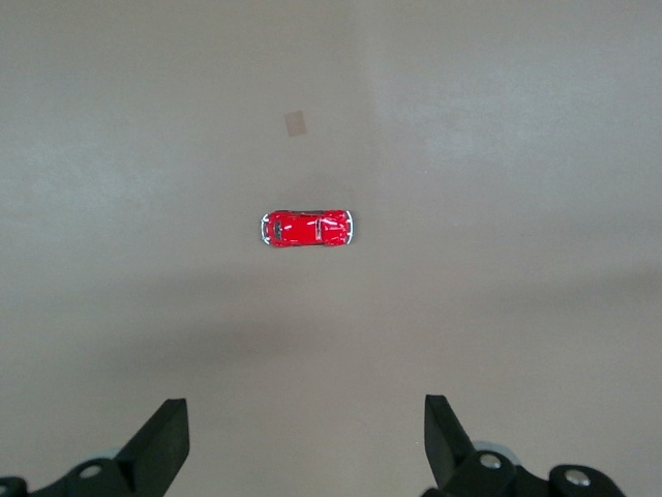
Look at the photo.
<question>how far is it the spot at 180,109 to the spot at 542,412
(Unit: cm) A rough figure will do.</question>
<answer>~64 cm</answer>
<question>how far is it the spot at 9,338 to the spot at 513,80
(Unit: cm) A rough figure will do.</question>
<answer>~75 cm</answer>
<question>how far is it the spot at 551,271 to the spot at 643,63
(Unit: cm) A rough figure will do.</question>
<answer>~27 cm</answer>
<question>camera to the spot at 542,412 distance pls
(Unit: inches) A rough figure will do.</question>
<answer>~22 in</answer>
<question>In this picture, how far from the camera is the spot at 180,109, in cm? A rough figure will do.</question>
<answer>~50 cm</answer>
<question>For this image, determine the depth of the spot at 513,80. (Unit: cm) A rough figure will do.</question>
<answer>~49 cm</answer>
